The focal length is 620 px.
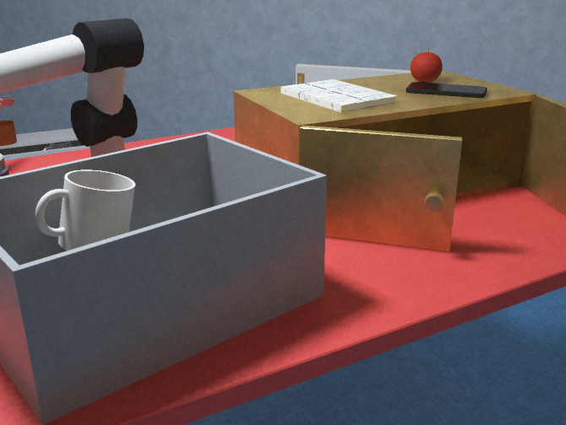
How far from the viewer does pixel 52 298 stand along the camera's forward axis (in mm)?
573

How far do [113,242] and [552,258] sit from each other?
656mm

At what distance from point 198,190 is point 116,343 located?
36.8 cm

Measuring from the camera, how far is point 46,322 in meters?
0.576

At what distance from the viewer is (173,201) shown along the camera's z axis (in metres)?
0.936

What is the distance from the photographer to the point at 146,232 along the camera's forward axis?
2.028 feet

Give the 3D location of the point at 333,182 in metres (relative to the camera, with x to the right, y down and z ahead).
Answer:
(0.077, -0.046, 0.957)

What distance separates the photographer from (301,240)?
77.1cm

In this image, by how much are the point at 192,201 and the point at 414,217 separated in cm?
34.0

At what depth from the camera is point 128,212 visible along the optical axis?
0.775 metres

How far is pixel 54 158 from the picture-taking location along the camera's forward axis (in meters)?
1.381

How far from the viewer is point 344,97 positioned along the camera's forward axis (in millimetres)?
1071

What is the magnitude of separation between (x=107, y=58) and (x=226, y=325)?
1.457 feet

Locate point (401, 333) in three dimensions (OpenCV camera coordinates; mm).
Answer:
(146, 149, 767)

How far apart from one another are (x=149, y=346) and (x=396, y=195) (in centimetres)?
44.7

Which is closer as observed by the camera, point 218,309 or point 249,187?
point 218,309

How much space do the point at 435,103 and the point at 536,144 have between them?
221mm

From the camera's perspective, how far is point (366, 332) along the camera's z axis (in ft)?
2.468

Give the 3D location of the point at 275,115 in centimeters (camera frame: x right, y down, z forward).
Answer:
(-1.2, -15.8, 102.0)
